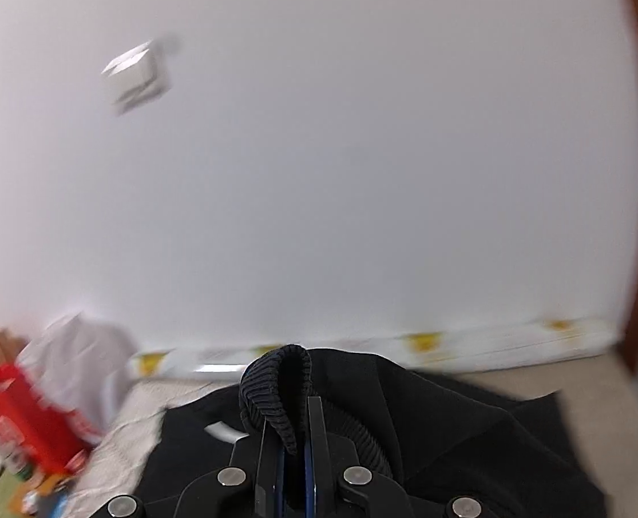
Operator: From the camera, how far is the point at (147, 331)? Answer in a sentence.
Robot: Relative to the camera, the point at (147, 331) sits at a depth of 23.6 in.
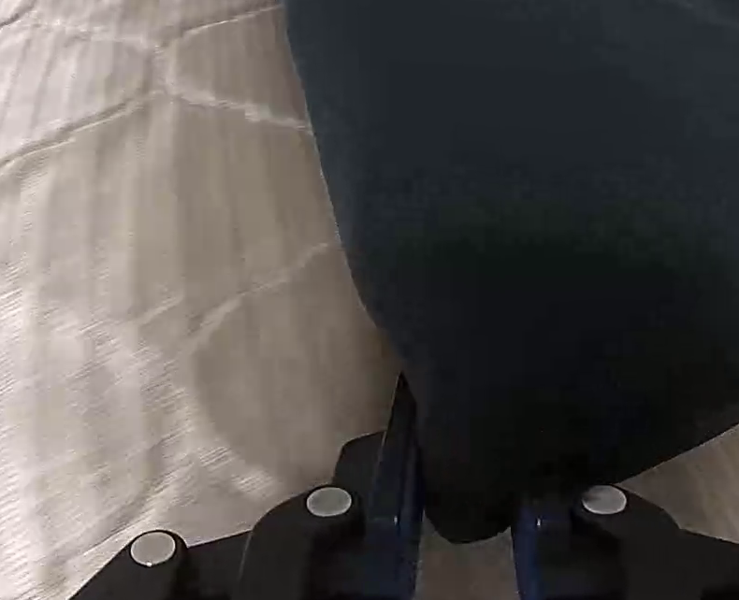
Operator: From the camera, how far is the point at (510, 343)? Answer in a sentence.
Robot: Relative to the camera, the point at (510, 343) sits at a depth of 4.4 in.
